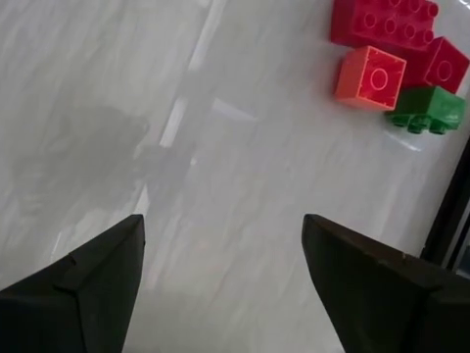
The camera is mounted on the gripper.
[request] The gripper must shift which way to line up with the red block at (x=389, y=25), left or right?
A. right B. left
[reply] A
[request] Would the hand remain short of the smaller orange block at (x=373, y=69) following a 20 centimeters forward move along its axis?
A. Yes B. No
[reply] B
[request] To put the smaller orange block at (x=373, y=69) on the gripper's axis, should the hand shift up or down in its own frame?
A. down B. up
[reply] B
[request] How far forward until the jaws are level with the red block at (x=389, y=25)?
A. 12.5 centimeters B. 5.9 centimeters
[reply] A
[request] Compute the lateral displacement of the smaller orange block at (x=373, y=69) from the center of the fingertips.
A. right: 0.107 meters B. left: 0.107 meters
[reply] A
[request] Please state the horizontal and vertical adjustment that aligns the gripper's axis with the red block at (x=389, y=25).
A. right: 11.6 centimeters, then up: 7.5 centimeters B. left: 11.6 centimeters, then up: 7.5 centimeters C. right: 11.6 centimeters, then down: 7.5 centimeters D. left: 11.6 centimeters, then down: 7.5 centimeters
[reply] A
